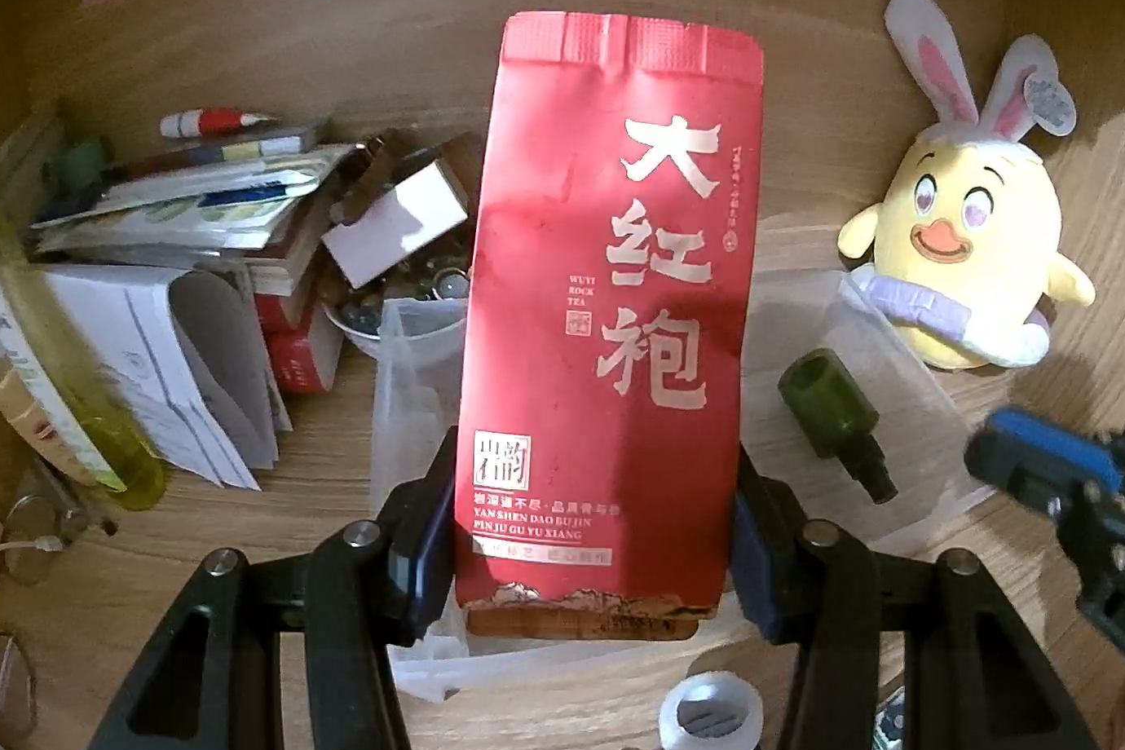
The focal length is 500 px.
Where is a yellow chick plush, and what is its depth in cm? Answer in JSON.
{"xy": [961, 233], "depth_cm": 25.9}
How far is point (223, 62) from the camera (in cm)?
21.2
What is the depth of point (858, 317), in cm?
26.2
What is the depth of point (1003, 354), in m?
0.24
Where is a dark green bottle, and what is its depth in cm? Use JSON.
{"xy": [830, 407], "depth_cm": 24.4}
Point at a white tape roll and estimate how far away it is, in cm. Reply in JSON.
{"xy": [712, 716], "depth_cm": 14.7}
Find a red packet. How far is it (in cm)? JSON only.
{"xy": [622, 160], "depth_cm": 9.1}
